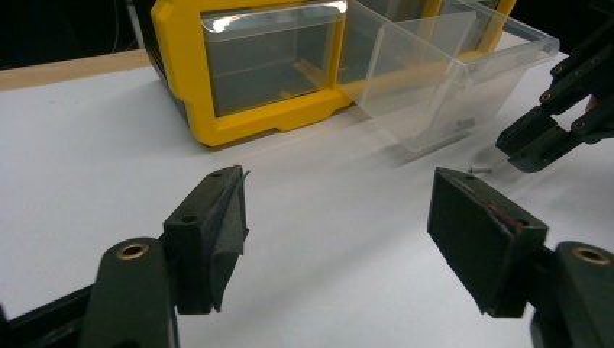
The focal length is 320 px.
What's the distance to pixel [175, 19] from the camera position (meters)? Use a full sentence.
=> The distance from the camera to pixel [175, 19] is 0.183m.
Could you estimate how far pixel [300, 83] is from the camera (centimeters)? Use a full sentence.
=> Measured from the camera, pixel [300, 83] is 28.3cm away.
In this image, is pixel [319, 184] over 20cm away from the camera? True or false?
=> True
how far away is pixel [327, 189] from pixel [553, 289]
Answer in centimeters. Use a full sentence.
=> A string stretched from pixel [553, 289] to pixel [327, 189] would measure 18.7cm.
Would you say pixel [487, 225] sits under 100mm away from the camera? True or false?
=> True
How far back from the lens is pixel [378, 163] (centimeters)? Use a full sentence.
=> Pixel [378, 163] has a depth from the camera of 27.3cm.
